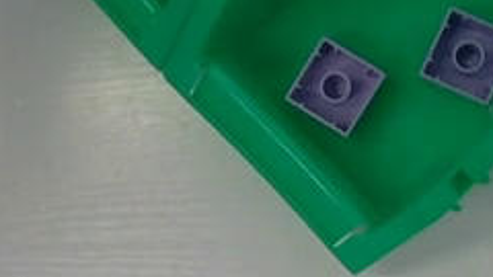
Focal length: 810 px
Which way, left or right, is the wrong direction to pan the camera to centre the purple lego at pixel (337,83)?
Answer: left
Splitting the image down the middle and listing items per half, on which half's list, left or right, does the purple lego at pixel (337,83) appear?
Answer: right
